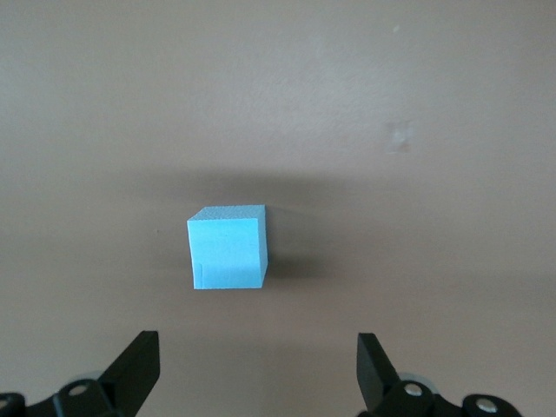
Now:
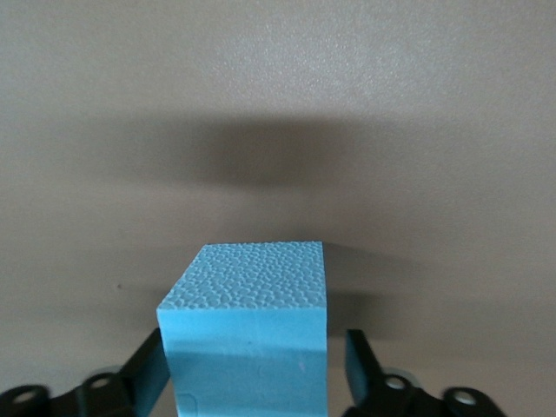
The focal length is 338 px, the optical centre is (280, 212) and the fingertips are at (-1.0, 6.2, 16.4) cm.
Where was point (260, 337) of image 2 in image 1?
[230, 231]
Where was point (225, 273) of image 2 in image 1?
[216, 212]
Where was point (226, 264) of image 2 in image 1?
[215, 210]
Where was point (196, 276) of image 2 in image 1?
[202, 214]
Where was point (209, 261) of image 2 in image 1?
[208, 210]
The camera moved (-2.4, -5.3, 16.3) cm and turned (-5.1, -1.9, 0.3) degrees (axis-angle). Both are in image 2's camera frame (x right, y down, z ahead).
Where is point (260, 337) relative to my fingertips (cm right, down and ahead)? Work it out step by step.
In image 1: (230, 231)
Lens distortion: small
Corrected for the turn = (230, 231) rotated by (5.1, 1.9, -0.3) degrees = (241, 201)
Disparity in y = 201 − 337 = -136 px
Pixels from centre = 201 − 212 = -11 px
Depth = (focal length × move down − pixels from centre × move ahead) / disparity = (338 × (-5.3) − (-11) × 16.3) / (-136) = (-1791.4 − (-179.3)) / (-136) = -1612.1 / (-136) = 11.9 cm
Right of the camera = (x − centre x) × depth / focal length = (260 − 280) × 11.9 / 338 = -0.7 cm
Down from the camera = (y − centre y) × depth / focal length = (337 − 212) × 11.9 / 338 = 4.4 cm
From the fingertips = (right, down, depth) − fingertips = (-0.7, 4.4, 11.9) − (-1.0, 6.2, 16.4) = (0.3, -1.8, -4.5) cm
Would closing now pinch that exact spot? no
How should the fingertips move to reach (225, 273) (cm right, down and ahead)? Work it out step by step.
In image 1: (216, 212)
Lens distortion: small
Corrected for the turn = (216, 212) rotated by (5.1, 1.9, -0.3) degrees = (227, 182)
Disparity in y = 182 − 273 = -91 px
Pixels from centre = 182 − 212 = -30 px
Depth = (focal length × move down − pixels from centre × move ahead) / disparity = (338 × (-5.3) − (-30) × 16.3) / (-91) = (-1791.4 − (-489)) / (-91) = -1302.4 / (-91) = 14.3 cm
Right of the camera = (x − centre x) × depth / focal length = (225 − 280) × 14.3 / 338 = -2.3 cm
Down from the camera = (y − centre y) × depth / focal length = (273 − 212) × 14.3 / 338 = 2.6 cm
From the fingertips = (right, down, depth) − fingertips = (-2.3, 2.6, 14.3) − (-1.0, 6.2, 16.4) = (-1.3, -3.6, -2.1) cm
Would closing now pinch that exact spot? no
